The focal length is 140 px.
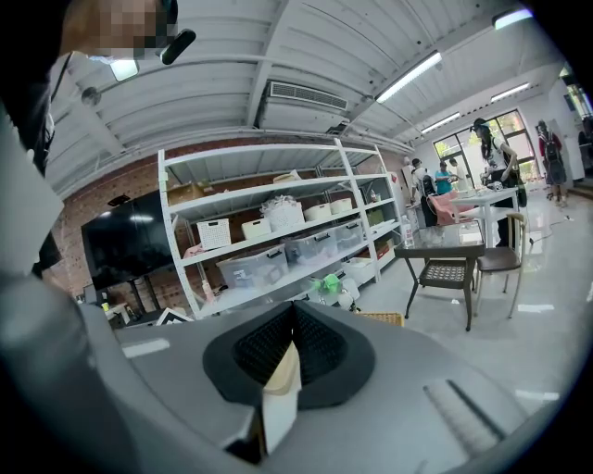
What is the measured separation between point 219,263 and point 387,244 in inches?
96.93

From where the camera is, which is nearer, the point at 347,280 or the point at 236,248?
the point at 236,248

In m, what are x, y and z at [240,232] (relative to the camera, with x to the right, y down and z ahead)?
(-0.637, -0.017, 1.679)

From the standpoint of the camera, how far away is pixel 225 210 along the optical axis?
1.515 meters

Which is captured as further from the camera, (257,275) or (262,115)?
(262,115)

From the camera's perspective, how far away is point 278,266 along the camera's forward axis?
123.1 centimetres

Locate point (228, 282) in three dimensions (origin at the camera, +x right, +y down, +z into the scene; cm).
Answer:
(-63.9, 49.1, 130.3)

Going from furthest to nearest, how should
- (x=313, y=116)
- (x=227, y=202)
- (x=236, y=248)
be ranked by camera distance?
(x=313, y=116) → (x=227, y=202) → (x=236, y=248)

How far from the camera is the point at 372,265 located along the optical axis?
1.496 metres

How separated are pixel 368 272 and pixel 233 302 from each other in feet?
4.621

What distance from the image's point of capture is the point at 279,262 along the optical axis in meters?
1.245

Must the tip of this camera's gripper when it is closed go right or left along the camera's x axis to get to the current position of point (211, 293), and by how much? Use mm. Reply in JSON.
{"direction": "left", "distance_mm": 638}

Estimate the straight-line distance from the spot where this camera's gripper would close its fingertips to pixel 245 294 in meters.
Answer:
1.152

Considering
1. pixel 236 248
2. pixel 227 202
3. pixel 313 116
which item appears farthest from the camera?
pixel 313 116

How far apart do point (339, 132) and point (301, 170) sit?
1376 millimetres

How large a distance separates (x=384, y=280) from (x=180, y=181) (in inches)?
108.26

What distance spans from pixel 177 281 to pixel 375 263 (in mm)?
2462

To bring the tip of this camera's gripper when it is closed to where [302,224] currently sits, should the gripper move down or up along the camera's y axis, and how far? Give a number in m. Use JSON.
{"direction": "up", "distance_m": 0.144}

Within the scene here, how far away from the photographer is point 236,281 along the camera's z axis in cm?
122.7

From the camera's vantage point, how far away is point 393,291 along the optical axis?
4.430 ft

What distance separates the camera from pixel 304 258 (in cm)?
139.3

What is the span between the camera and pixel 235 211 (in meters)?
1.653

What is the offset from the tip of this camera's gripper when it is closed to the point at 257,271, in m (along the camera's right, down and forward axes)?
(-0.274, 0.251, 0.988)

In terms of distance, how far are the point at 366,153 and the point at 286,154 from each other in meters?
1.383

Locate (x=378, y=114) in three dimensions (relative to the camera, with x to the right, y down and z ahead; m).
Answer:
(1.932, -2.679, 2.263)

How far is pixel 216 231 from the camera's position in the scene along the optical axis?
103.6cm

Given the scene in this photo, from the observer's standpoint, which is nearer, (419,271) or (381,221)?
(419,271)
